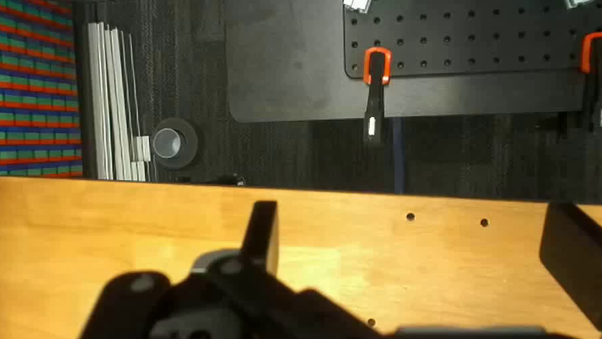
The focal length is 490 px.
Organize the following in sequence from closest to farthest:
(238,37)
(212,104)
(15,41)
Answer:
(238,37) → (15,41) → (212,104)

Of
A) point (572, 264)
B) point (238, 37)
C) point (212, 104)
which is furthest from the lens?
point (212, 104)

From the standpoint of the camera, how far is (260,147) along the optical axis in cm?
140.6

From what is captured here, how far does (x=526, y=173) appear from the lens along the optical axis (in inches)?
48.41

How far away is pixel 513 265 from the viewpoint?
1.741 ft

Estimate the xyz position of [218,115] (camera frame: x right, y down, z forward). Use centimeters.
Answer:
(-23.6, -15.5, 143.0)

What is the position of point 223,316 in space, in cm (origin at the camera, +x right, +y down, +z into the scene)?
(-1.7, 3.3, 11.1)

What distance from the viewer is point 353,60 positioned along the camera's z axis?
57.1 cm

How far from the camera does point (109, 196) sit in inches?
25.30

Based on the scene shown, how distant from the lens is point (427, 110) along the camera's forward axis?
55.8 centimetres

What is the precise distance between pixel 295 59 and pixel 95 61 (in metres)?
1.02

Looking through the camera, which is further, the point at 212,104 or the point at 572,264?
the point at 212,104

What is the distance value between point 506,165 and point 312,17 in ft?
2.78

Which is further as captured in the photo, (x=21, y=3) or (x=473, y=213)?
(x=21, y=3)

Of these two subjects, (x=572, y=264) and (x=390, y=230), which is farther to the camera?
(x=390, y=230)

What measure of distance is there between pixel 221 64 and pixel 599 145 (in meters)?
1.02

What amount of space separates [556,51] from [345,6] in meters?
0.24

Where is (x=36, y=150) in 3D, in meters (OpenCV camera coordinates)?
(-0.631, -0.045, 1.208)

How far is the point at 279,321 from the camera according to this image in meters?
0.09

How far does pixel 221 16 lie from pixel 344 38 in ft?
3.04

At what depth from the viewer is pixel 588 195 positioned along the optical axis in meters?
1.20

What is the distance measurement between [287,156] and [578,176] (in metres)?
0.75

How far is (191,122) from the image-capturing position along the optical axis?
144.8 centimetres
